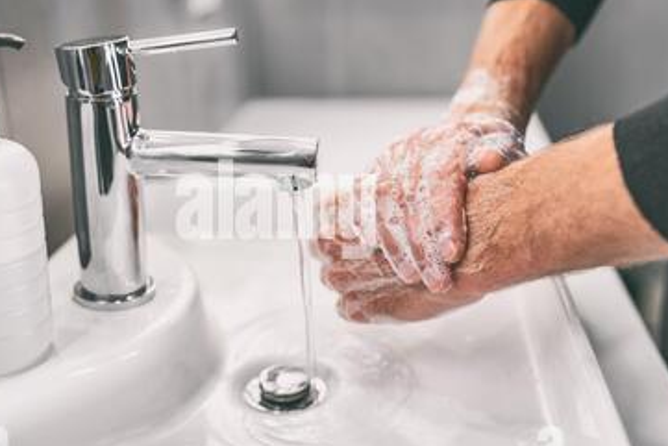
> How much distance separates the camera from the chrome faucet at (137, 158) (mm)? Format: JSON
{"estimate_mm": 779}
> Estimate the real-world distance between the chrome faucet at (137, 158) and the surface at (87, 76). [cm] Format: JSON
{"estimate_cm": 5.8}
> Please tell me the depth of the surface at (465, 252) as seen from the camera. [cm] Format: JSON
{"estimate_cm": 78.7}
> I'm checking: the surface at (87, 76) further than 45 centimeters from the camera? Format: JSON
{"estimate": true}
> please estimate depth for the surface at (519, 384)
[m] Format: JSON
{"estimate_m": 0.815}
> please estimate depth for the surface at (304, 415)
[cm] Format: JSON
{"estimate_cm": 79.9}
